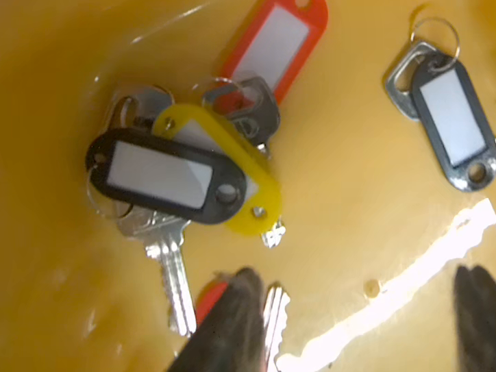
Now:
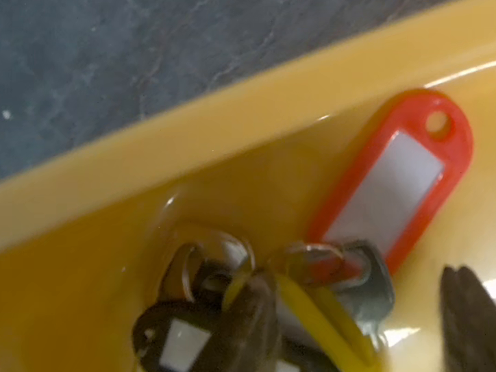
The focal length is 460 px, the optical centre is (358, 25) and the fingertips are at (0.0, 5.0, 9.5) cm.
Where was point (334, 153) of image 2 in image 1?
[231, 26]
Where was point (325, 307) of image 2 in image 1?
[229, 127]
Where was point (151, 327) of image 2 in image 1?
[99, 152]
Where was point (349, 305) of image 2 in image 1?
[247, 124]
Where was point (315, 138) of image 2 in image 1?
[216, 16]
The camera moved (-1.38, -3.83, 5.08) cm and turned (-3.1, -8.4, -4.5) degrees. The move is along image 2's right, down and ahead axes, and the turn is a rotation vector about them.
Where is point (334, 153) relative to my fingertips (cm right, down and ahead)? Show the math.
Match in image 1: (231, 26)
Lens distortion: small
With the camera's turn undone = (231, 26) rotated by (3.1, 8.4, 4.5) degrees = (302, -6)
Shift in y = -6 - 153 = -159 px
Pixels from centre = -6 - 25 = -31 px
Depth = (focal length × move down - pixels from centre × move ahead) / shift = (460 × (-3.83) - (-31) × 5.08) / (-159) = (-1761.8 - (-157.48)) / (-159) = -1604.32 / (-159) = 10.1 cm
Right of the camera ≈ -0.5 cm
Down from the camera ≈ 2.6 cm
Offset = (right, down, depth) - fingertips = (-0.5, 2.6, 10.1) - (0.0, 5.0, 9.5) = (-0.5, -2.4, 0.6) cm
Between the fingers? no
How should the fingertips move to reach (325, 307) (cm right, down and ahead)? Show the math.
Match in image 1: (229, 127)
Lens distortion: small
With the camera's turn undone = (229, 127) rotated by (3.1, 8.4, 4.5) degrees = (294, 91)
Shift in y = 91 - 307 = -216 px
Pixels from centre = 91 - 25 = 66 px
Depth = (focal length × move down - pixels from centre × move ahead) / shift = (460 × (-3.83) - 66 × 5.08) / (-216) = (-1761.8 - 335.28) / (-216) = -2097.08 / (-216) = 9.7 cm
Right of the camera ≈ -0.7 cm
Down from the camera ≈ 5.6 cm
Offset = (right, down, depth) - fingertips = (-0.7, 5.6, 9.7) - (0.0, 5.0, 9.5) = (-0.7, 0.6, 0.2) cm
Between the fingers? yes
